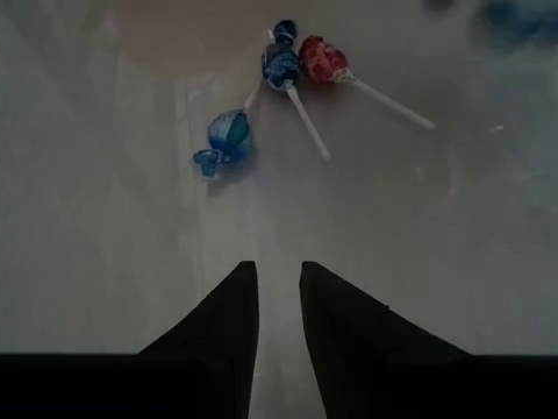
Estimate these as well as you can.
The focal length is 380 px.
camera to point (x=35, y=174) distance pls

182 mm.

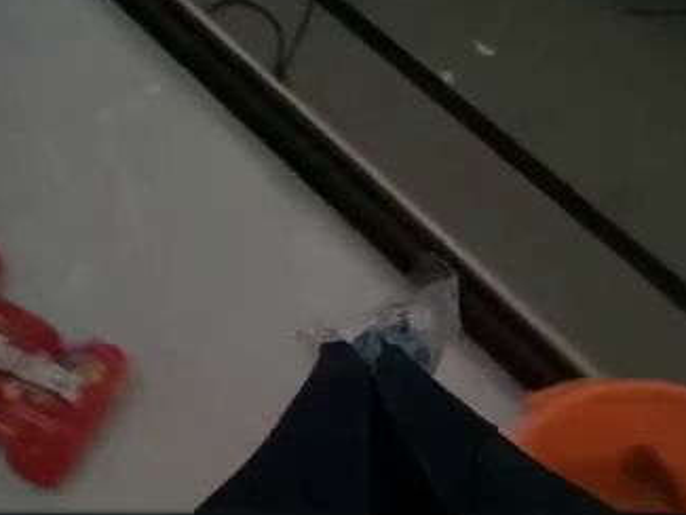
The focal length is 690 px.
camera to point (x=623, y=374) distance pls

1403 mm.

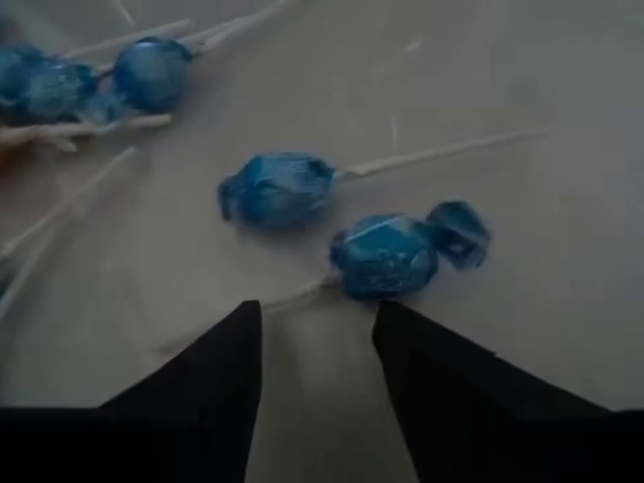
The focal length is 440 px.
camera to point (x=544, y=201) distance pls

121 mm.

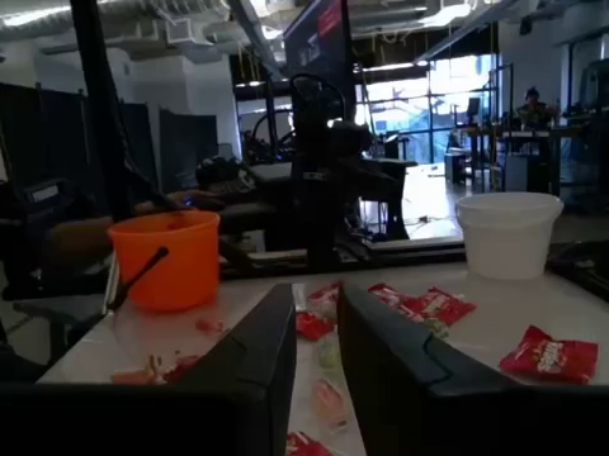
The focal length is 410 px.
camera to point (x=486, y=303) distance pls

575 mm.

